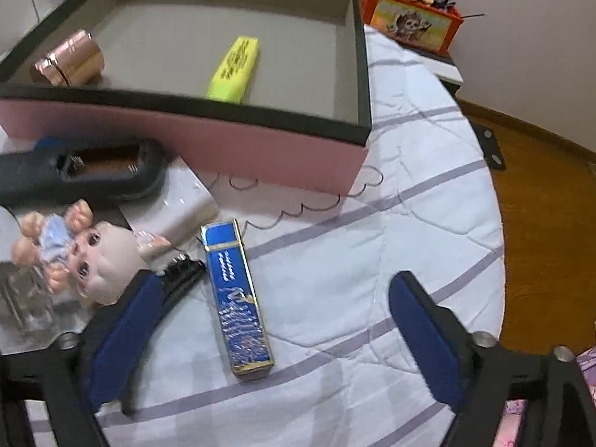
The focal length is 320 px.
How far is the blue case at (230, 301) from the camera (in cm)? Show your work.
Actual size: about 2.0 cm
Edge pixels: (215, 306), (256, 295)
Size in the image = sqrt((256 - 215)^2 + (306 - 295)^2) = 42 px
Depth = focal length * actual size / size in the image = 320 * 2.0 / 42 = 15.2 cm
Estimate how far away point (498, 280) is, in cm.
17.5
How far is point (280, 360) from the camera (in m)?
0.144
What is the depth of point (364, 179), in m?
0.210
